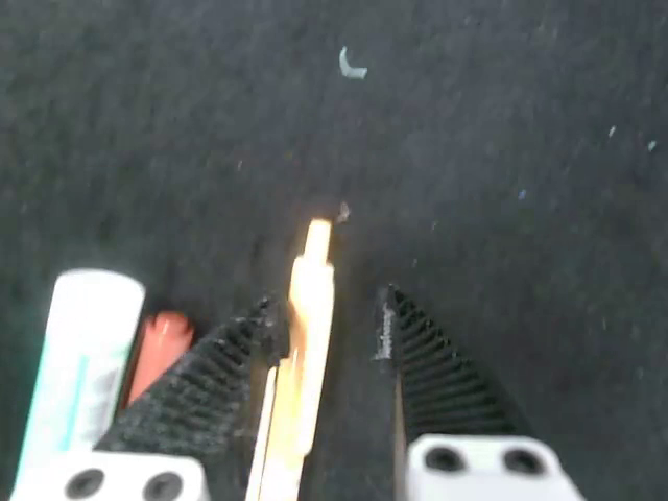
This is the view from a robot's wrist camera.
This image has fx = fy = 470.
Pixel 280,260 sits 129 millimeters from the camera.
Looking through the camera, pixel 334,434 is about 141 millimeters away.
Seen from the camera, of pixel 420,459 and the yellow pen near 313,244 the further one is the yellow pen near 313,244.
